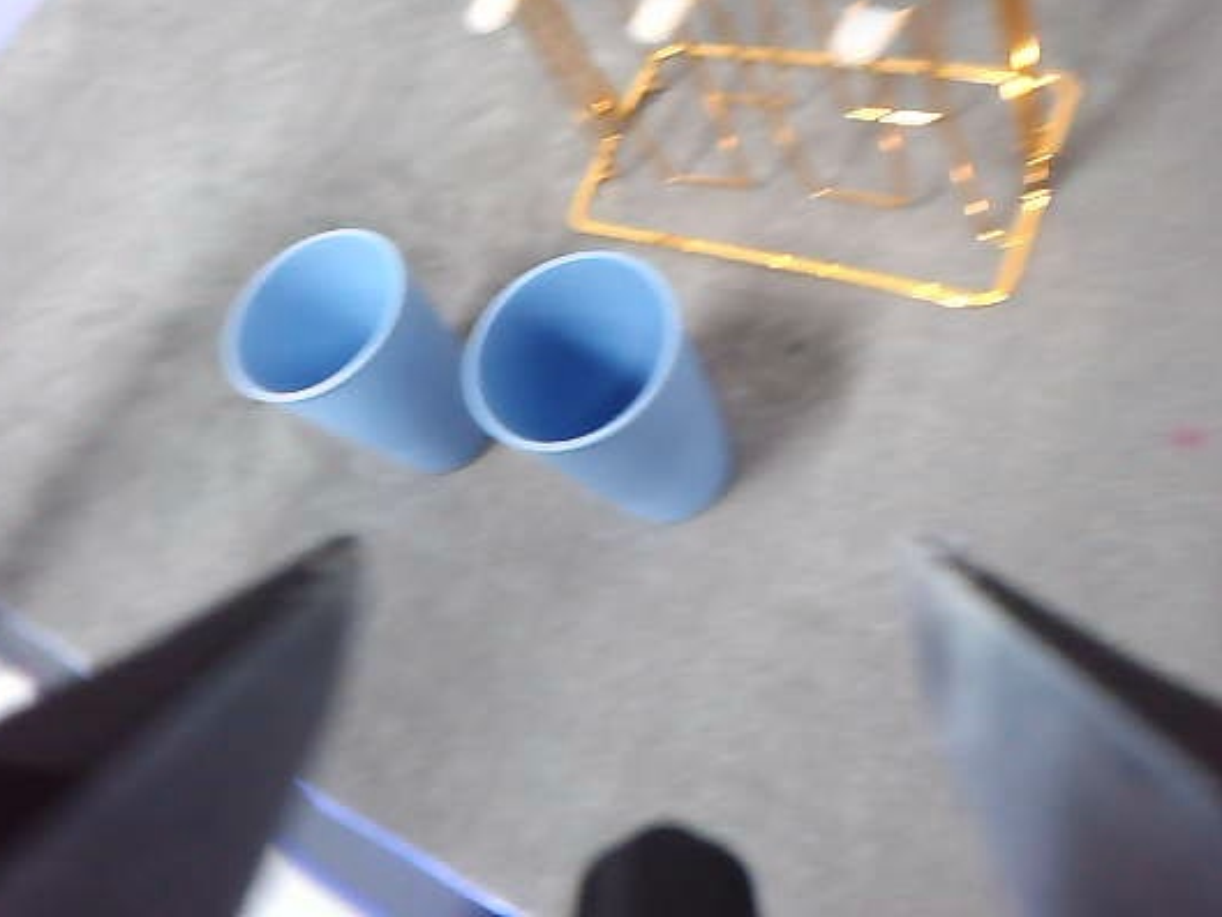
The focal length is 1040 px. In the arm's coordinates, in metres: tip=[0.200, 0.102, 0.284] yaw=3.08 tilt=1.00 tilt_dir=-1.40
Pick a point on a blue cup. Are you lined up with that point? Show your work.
Blue cup: pixel (580, 368)
Spot straight below the gripper: (917, 874)
Gap right in the image ~ -0.109 m
Gap up in the image ~ 0.190 m
Image right, in the arm's axes = (cos(yaw), sin(yaw)) = (cos(3.08), sin(3.08)) = (-0.998, 0.062)
Image up, in the arm's axes = (-sin(yaw), cos(yaw)) = (-0.062, -0.998)
Move = gap right * image right + gap up * image up = -0.109 * (-0.998, 0.062) + 0.190 * (-0.062, -0.998) = (0.097, -0.196) m
Goal = tip + move = (0.200, 0.102) + (0.097, -0.196) = (0.297, -0.094) m
Distance to move = sqrt(0.097**2 + (-0.196)**2) = 0.219 m
Lined up (within 0.02 m)? 0.219 >= 0.02, so no
